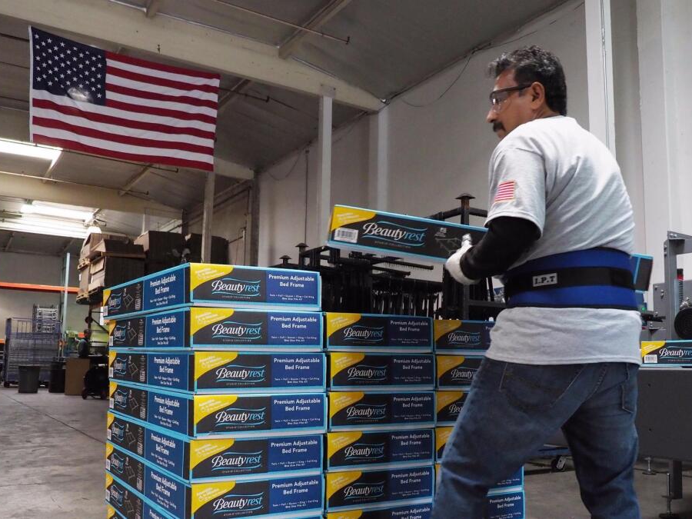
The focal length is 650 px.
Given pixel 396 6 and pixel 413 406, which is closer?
pixel 413 406

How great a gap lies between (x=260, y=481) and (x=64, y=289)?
2352cm

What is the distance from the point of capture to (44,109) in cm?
764

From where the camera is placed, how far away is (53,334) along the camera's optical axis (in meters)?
18.9

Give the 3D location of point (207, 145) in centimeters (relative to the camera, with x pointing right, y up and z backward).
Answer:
(-185, 152, -870)

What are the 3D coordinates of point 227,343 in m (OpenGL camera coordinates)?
(-0.39, -0.28, -2.16)

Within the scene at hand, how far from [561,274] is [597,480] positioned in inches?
21.0

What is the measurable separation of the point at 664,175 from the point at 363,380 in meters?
5.22

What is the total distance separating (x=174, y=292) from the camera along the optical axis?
226 centimetres

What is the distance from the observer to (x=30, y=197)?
16.0m

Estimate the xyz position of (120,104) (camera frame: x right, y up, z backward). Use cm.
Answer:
(-284, 195, -820)

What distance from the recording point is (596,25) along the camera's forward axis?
6.64 metres

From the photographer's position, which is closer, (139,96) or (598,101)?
(598,101)

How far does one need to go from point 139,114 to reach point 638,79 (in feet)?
19.4

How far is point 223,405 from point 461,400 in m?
0.96

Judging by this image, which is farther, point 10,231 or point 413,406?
point 10,231

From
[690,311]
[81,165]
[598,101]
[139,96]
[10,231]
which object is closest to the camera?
[690,311]

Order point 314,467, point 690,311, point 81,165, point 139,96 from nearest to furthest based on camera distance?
point 314,467, point 690,311, point 139,96, point 81,165

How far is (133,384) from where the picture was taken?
8.86 feet

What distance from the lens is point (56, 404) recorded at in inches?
453

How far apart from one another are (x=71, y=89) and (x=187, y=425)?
6875mm

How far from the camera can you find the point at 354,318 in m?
2.38

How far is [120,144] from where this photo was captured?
27.0ft
